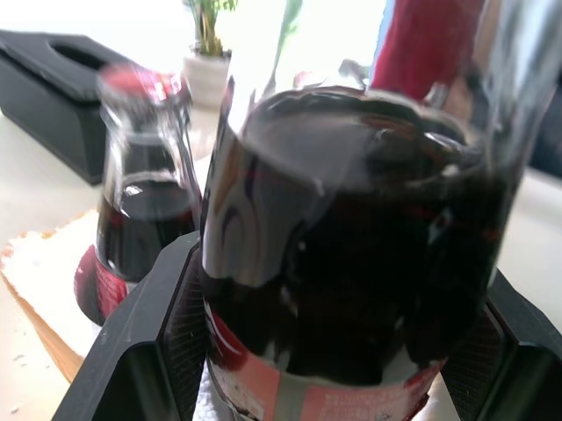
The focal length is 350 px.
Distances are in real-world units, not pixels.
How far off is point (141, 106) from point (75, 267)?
7.6 centimetres

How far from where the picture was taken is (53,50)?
0.373m

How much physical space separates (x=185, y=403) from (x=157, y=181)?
0.269 ft

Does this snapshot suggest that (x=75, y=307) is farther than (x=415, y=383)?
Yes

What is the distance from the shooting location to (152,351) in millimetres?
57

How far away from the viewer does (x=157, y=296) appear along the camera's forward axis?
0.210ft

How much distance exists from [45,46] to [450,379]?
478 millimetres

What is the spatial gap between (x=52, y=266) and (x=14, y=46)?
345mm

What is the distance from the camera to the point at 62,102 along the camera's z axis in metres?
0.317

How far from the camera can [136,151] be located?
11.9 centimetres

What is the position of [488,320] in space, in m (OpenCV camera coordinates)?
(0.038, 0.020, 0.063)

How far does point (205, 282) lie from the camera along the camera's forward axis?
67 millimetres

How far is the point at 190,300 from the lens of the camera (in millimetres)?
68

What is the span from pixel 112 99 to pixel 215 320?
3.22 inches

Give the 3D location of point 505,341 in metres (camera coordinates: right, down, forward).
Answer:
(0.039, 0.023, 0.060)

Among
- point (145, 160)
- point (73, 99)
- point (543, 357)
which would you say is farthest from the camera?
point (73, 99)

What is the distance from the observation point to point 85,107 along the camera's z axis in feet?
1.036

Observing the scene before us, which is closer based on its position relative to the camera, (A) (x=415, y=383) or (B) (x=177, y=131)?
(A) (x=415, y=383)

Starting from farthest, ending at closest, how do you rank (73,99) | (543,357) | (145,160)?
(73,99), (145,160), (543,357)

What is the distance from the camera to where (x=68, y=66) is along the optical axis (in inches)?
13.64

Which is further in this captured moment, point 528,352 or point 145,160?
point 145,160

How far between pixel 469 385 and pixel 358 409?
0.076ft

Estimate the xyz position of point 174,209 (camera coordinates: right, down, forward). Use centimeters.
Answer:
(-4.0, -0.2, 13.1)
